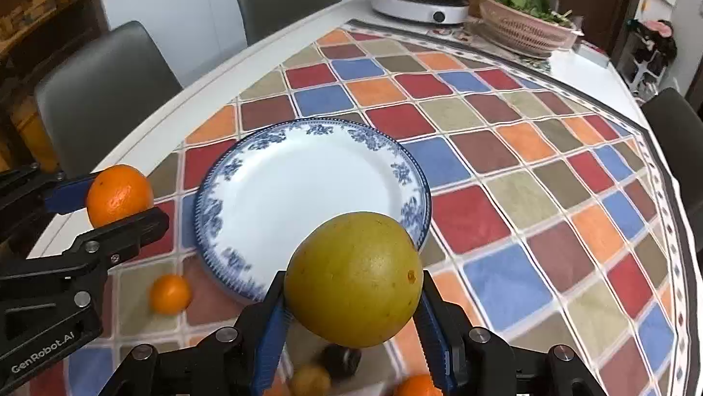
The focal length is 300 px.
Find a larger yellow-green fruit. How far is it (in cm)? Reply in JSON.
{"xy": [354, 279], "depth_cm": 8.3}
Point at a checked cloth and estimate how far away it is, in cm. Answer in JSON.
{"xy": [518, 202], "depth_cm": 27.5}
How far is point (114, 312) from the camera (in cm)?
19.3
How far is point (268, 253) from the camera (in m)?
0.236
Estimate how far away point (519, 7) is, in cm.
53.0
